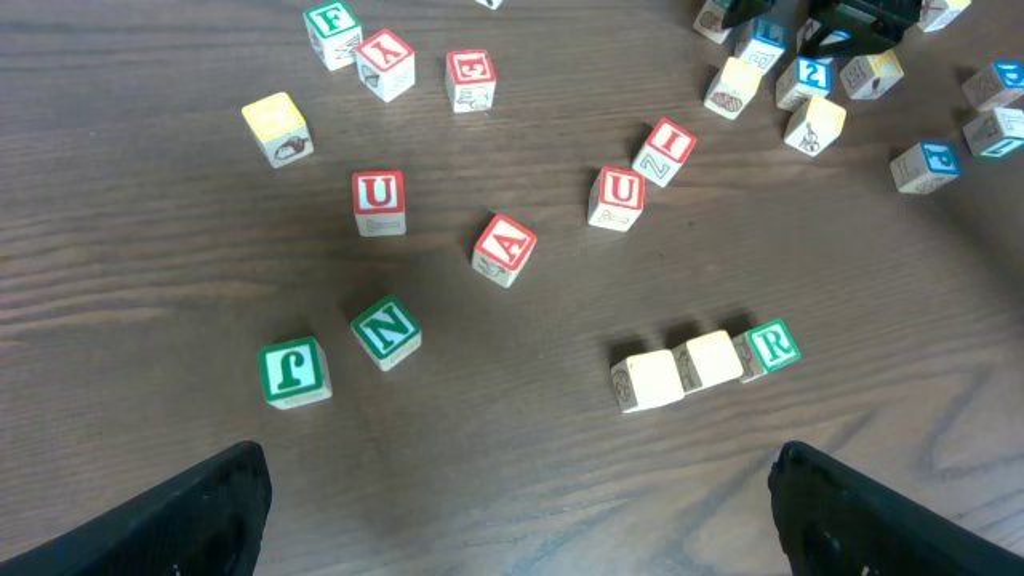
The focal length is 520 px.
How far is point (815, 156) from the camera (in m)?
0.428
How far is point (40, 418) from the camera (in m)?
0.271
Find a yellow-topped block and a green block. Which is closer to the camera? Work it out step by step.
Yellow-topped block: pixel (272, 114), depth ≈ 32.4 cm
Green block: pixel (386, 328), depth ≈ 28.9 cm
Compare the depths: 28.9 < 32.4
Answer: green block
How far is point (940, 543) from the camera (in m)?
0.062
